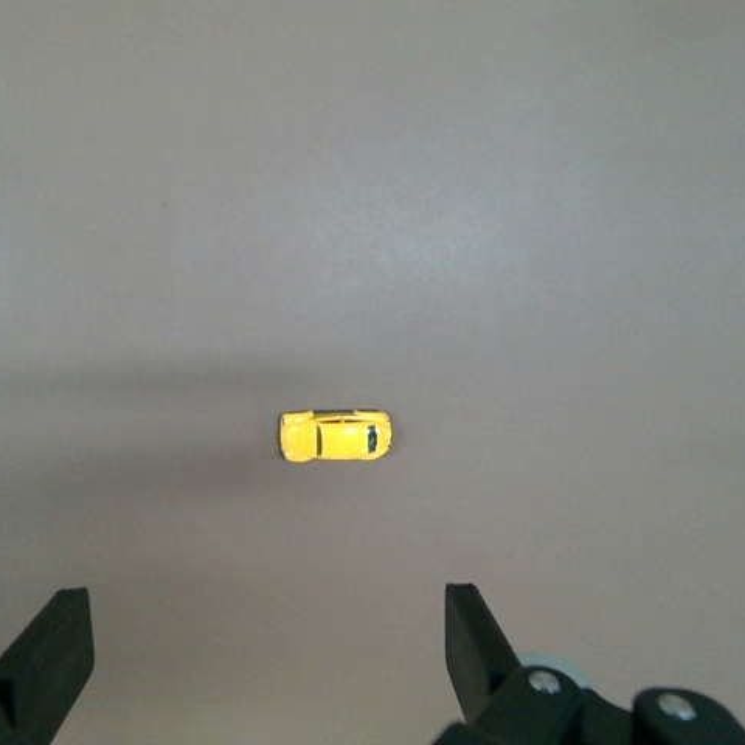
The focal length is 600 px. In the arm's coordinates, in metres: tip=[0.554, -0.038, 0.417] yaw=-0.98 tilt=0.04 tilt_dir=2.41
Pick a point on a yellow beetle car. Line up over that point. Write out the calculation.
Yellow beetle car: at (336, 438)
Where the gripper would land: (313, 381)
Offset right in the picture ≈ 0.022 m
Offset up in the picture ≈ -0.050 m
Picture right, in the arm's axes = (cos(yaw), sin(yaw)) = (cos(-0.98), sin(-0.98)) = (0.557, -0.830)
Picture up, in the arm's axes = (-sin(yaw), cos(yaw)) = (0.830, 0.557)
Move = offset right × picture right + offset up × picture up = 0.022 × (0.557, -0.830) + (-0.050) × (0.830, 0.557) = (-0.029, -0.046) m
Goal = tip + move = (0.554, -0.038) + (-0.029, -0.046) = (0.525, -0.084) m
Length of the move = √((-0.029)² + (-0.046)²) = 0.054 m
Already lined up (within 0.02 m)? 0.054 ≥ 0.02, so no
